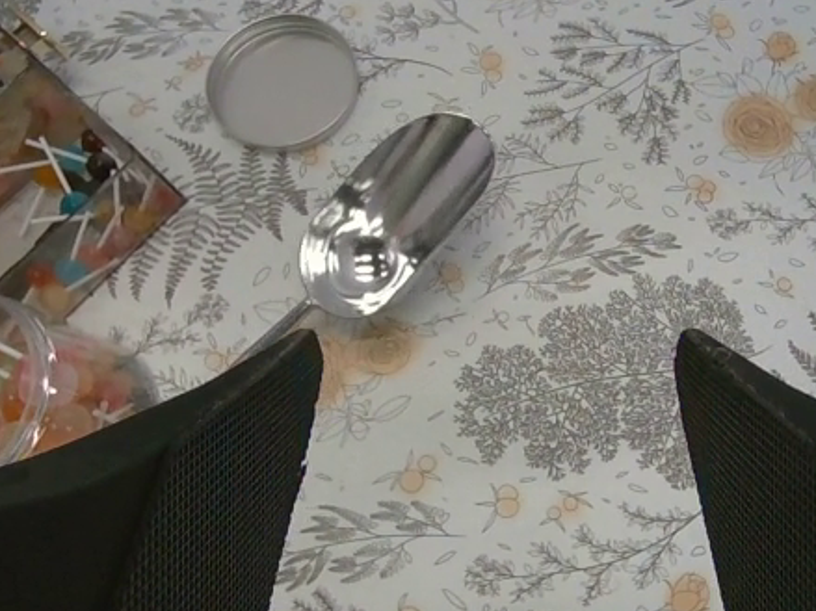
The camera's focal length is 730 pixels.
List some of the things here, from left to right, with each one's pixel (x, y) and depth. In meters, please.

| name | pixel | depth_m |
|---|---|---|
| lollipop | [54, 298] | 0.375 |
| lollipop | [65, 383] | 0.293 |
| lollipop | [67, 270] | 0.379 |
| lollipop | [71, 158] | 0.397 |
| lollipop | [99, 166] | 0.395 |
| lollipop | [114, 389] | 0.334 |
| metal scoop | [370, 242] | 0.356 |

